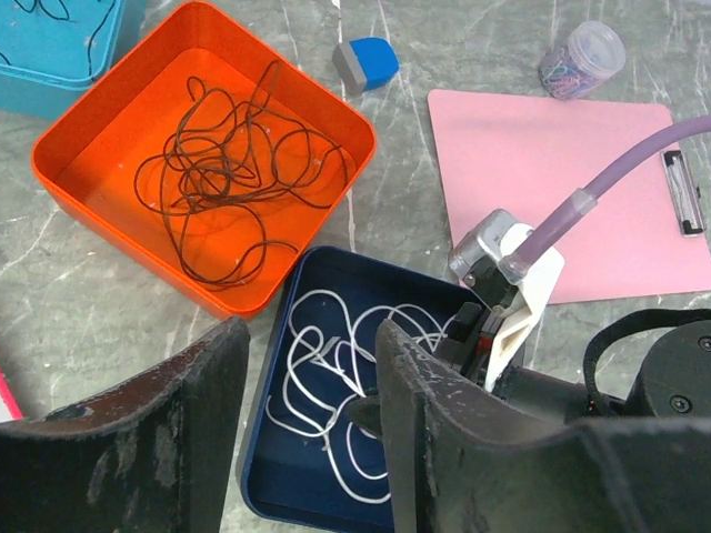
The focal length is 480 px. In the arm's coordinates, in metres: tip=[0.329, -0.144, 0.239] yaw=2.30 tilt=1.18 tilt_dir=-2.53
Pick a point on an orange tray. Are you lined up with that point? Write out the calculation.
Orange tray: pixel (111, 130)
Where the gripper would land if lowered vertically: (238, 372)
Offset right in the image ≈ -0.112 m
Offset up in the image ≈ 0.181 m
Image right, in the arm's axes = (cos(yaw), sin(yaw)) = (cos(2.30), sin(2.30)) = (-0.666, 0.746)
Image up, in the arm's axes = (-sin(yaw), cos(yaw)) = (-0.746, -0.666)
Move = offset right × image right + offset up × image up = -0.112 × (-0.666, 0.746) + 0.181 × (-0.746, -0.666) = (-0.060, -0.204) m
Target = tip + move = (0.329, -0.144) + (-0.060, -0.204) = (0.269, -0.348) m
Length of the move = √((-0.060)² + (-0.204)²) = 0.213 m
Lined up (within 0.02 m)? 0.213 ≥ 0.02, so no
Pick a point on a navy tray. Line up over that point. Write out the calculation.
Navy tray: pixel (291, 489)
Where the gripper would land if lowered vertically: (238, 372)
Offset right in the image ≈ 0.044 m
Offset up in the image ≈ -0.083 m
Image right, in the arm's axes = (cos(yaw), sin(yaw)) = (cos(2.30), sin(2.30)) = (-0.666, 0.746)
Image up, in the arm's axes = (-sin(yaw), cos(yaw)) = (-0.746, -0.666)
Move = offset right × image right + offset up × image up = 0.044 × (-0.666, 0.746) + (-0.083) × (-0.746, -0.666) = (0.033, 0.088) m
Target = tip + move = (0.329, -0.144) + (0.033, 0.088) = (0.362, -0.056) m
Length of the move = √(0.033² + 0.088²) = 0.094 m
Lined up before the move (within 0.02 m)? 0.094 ≥ 0.02, so no
